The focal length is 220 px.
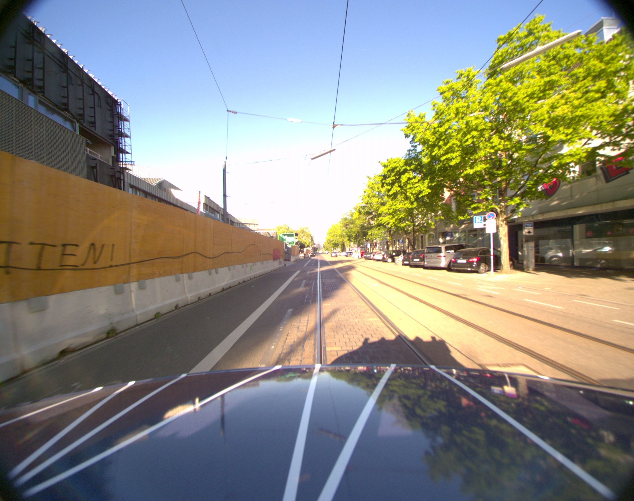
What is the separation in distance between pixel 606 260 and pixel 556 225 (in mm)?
3198

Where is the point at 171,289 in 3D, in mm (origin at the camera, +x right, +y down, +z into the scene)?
(-4277, 1070, 6502)

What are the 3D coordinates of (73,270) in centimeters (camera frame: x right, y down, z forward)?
(-430, 30, 391)

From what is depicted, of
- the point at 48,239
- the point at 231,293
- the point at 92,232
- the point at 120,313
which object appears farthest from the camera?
the point at 231,293

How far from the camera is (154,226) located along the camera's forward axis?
228 inches

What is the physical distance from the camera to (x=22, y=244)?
10.5ft

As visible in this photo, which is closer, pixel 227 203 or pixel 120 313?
pixel 120 313

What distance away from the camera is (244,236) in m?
12.9

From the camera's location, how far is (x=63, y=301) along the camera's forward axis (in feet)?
12.4

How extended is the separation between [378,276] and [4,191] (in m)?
14.4

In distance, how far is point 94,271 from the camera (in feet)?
14.1

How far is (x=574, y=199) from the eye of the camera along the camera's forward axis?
13.0 metres

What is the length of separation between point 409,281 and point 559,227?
424 inches

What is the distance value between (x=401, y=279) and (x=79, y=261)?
42.0ft

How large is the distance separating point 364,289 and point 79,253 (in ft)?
28.5

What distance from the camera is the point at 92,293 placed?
4256 millimetres

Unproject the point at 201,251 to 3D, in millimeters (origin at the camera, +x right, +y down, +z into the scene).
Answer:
(-4252, -70, 8143)

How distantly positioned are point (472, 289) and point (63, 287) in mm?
12402

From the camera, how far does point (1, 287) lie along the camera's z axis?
3.00 metres

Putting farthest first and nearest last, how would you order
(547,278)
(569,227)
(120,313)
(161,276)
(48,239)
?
(569,227)
(547,278)
(161,276)
(120,313)
(48,239)

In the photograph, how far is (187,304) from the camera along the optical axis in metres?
7.05

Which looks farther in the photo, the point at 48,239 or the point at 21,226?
the point at 48,239
